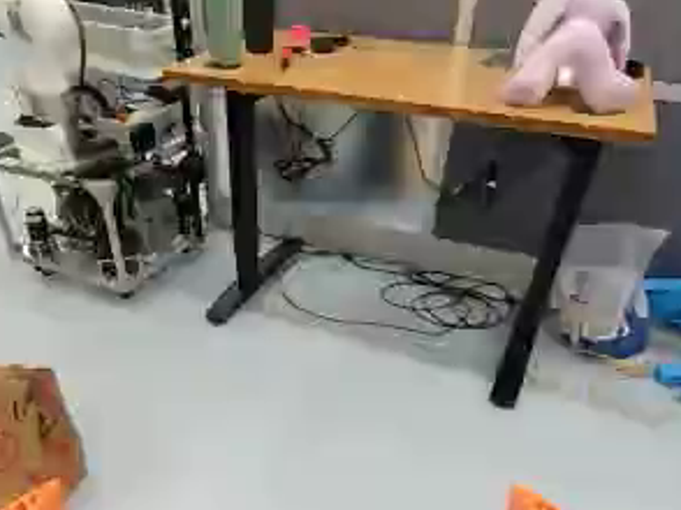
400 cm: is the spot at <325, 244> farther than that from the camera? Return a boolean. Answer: False
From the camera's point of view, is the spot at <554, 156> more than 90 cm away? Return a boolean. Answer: True
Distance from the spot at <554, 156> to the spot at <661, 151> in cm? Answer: Approximately 27 cm
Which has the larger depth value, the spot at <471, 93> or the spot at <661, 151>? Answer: The spot at <661, 151>
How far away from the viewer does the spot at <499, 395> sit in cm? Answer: Approximately 145 cm
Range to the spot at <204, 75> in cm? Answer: Approximately 138 cm
